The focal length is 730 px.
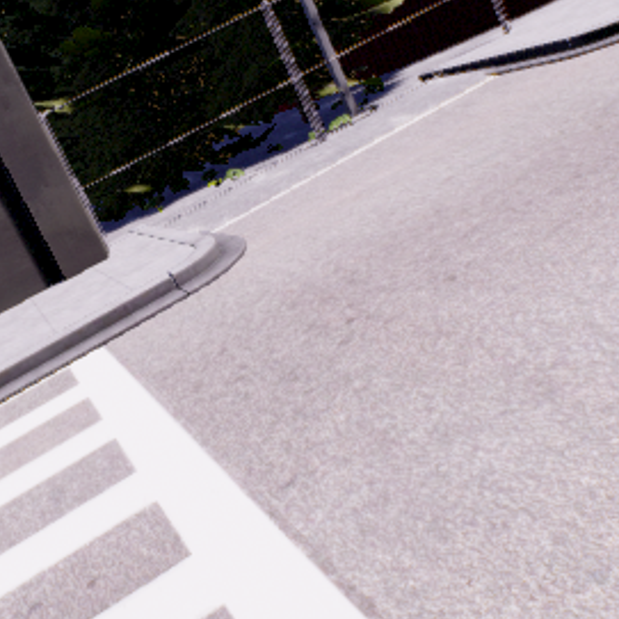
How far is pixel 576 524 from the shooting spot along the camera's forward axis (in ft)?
12.5

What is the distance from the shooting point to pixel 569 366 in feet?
16.4

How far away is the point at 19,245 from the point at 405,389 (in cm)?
942

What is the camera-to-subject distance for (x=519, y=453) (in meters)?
4.42

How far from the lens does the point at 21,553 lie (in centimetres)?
531

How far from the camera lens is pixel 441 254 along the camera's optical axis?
24.7 feet

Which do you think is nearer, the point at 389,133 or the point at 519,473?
the point at 519,473

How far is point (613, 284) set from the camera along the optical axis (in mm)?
5754

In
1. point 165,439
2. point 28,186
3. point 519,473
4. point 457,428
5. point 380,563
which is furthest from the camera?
point 28,186

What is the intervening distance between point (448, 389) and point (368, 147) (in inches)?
363

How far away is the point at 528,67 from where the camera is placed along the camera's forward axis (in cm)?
1420

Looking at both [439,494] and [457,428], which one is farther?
[457,428]

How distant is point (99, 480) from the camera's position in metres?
5.91

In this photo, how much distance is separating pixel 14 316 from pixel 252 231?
437 centimetres

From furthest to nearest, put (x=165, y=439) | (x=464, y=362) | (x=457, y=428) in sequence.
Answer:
(x=165, y=439) → (x=464, y=362) → (x=457, y=428)

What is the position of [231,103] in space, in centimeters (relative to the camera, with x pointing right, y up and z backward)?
(-195, 502, -1751)

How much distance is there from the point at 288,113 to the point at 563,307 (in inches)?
751

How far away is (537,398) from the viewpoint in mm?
4818

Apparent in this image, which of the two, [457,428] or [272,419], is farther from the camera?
[272,419]

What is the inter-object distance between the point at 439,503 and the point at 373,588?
2.11ft

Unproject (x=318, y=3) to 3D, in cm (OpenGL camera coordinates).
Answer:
(13, 700, -1665)

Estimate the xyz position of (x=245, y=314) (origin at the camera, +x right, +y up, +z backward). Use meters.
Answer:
(-0.76, -0.04, -8.20)

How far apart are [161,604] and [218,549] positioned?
48 centimetres
